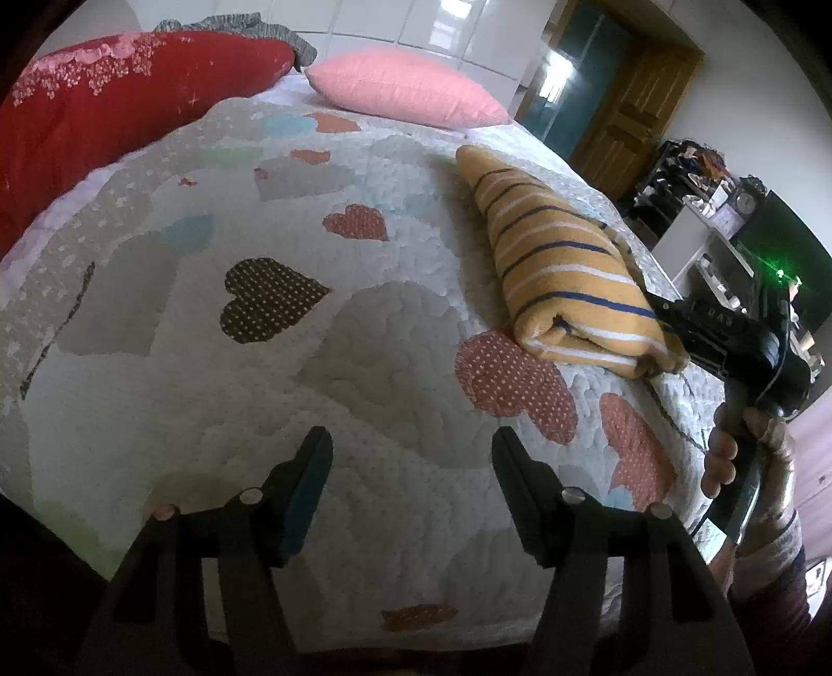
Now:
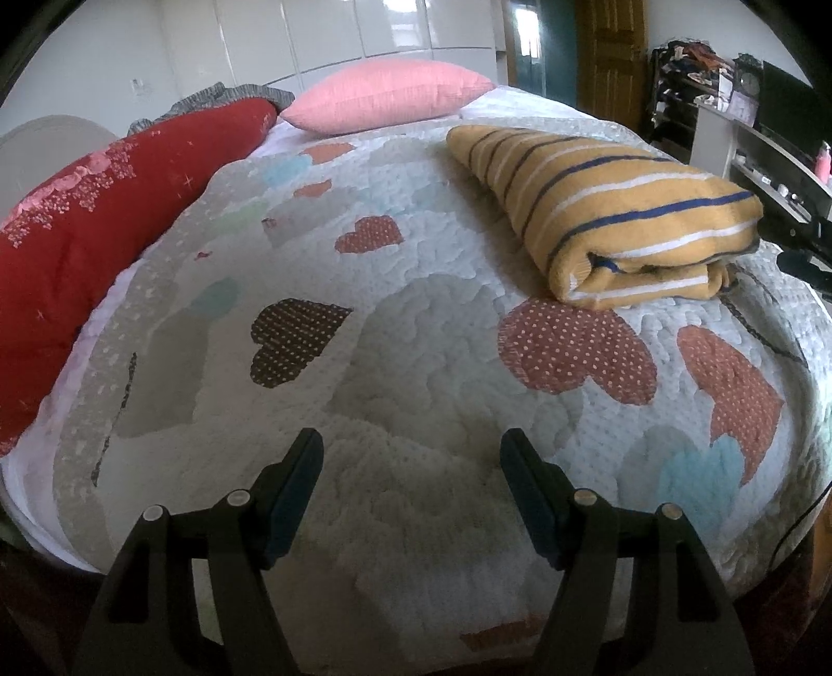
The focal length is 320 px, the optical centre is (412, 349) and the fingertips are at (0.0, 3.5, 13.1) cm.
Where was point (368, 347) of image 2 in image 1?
[341, 330]
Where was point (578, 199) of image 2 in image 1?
[569, 270]
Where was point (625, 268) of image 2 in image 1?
[576, 334]
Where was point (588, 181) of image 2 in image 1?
[582, 259]
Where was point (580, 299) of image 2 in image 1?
[534, 346]
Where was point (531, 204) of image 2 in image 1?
[524, 253]
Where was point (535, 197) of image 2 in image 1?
[531, 249]
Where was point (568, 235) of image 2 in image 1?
[550, 294]
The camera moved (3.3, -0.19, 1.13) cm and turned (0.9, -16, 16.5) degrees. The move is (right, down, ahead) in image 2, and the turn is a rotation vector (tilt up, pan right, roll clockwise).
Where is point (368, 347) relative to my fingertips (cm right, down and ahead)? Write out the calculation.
In image 1: (341, 330)
Lens distortion: small
Without the rotation = (341, 330) rotated by (-0.9, 16, -16.5) degrees = (429, 343)
Parallax in x = 429 − 368 = 61 px
Pixels from centre = 429 − 412 = 17 px
Depth = (focal length × move right − pixels from centre × move ahead) / parallax = (320 × 3.3 − 17 × 1.13) / 61 = (1056 − 19.21) / 61 = 1036.79 / 61 = 17.0 cm
Right of the camera = (x − centre x) × depth / focal length = (368 − 412) × 17.0 / 320 = -2.3 cm
Down from the camera = (y − centre y) × depth / focal length = (347 − 349) × 17.0 / 320 = -0.1 cm
From the fingertips = (right, down, depth) − fingertips = (-2.3, -0.1, 17.0) − (0.0, 3.5, 13.1) = (-2.3, -3.6, 3.9) cm
Between the fingers? no
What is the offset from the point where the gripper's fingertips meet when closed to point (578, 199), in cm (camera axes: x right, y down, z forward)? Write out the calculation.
In image 1: (569, 270)
Lens distortion: too large to triangulate
Depth ≈ 14.7 cm
Right of the camera ≈ 9.3 cm
Down from the camera ≈ -8.3 cm
From the fingertips = (right, down, depth) − fingertips = (9.3, -8.3, 14.7) − (0.0, 3.5, 13.1) = (9.3, -11.8, 1.6) cm
Between the fingers? no
